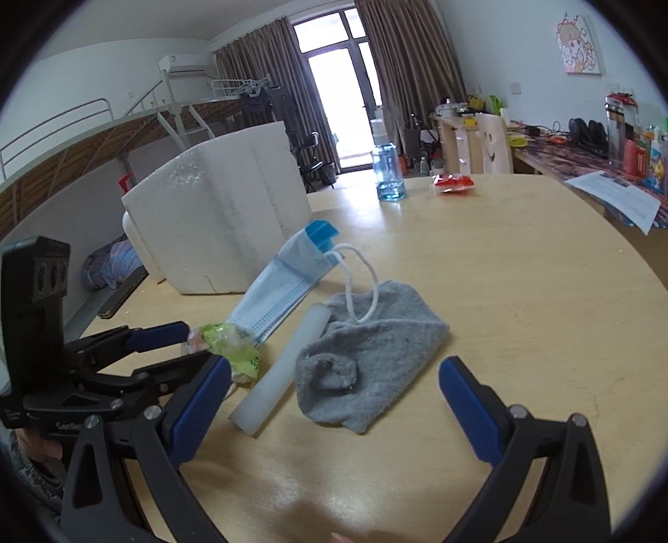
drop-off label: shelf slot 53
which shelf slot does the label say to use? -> shelf slot 53
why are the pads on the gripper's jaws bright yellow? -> they aren't yellow, the pads on the jaws are blue.
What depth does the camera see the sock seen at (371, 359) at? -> approx. 0.146 metres
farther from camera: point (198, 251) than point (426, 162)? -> no
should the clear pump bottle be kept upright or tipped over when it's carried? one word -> upright
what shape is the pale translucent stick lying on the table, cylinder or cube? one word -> cylinder
